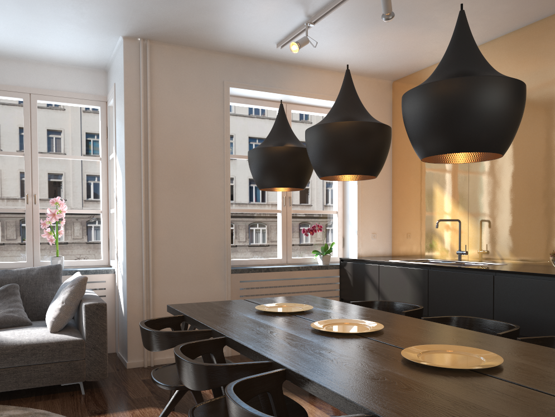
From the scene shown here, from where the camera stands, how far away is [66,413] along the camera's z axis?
120 inches

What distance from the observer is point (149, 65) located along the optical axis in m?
4.29

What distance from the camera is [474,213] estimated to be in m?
4.43

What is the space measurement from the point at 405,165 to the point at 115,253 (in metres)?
3.08

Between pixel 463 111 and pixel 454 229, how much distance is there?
10.7ft

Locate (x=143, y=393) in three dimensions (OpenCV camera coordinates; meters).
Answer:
(-0.96, 1.33, 3.45)

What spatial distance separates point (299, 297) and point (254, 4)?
84.0 inches

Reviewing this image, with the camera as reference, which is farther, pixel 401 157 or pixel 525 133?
pixel 401 157

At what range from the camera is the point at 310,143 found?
2.33 m

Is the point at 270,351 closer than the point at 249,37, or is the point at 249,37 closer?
the point at 270,351

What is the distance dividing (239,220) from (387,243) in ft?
155

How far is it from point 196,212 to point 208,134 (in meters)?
0.71

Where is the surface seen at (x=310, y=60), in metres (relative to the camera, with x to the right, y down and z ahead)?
(0.32, -1.40, 4.83)

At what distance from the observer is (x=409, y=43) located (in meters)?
4.43

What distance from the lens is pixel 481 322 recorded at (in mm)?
2695

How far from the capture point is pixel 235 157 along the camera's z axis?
16.1 feet

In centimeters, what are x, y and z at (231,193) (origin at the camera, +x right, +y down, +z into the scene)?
(-483, -156, 5244)

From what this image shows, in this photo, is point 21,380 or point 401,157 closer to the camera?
point 21,380

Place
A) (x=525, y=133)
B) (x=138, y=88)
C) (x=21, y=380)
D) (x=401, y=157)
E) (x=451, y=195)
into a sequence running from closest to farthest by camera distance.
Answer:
1. (x=21, y=380)
2. (x=525, y=133)
3. (x=138, y=88)
4. (x=451, y=195)
5. (x=401, y=157)

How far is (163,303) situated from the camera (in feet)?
14.0

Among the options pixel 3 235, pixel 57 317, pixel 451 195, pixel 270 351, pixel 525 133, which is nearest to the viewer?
pixel 270 351

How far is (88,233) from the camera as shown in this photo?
178 ft

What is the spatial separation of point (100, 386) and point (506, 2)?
161 inches
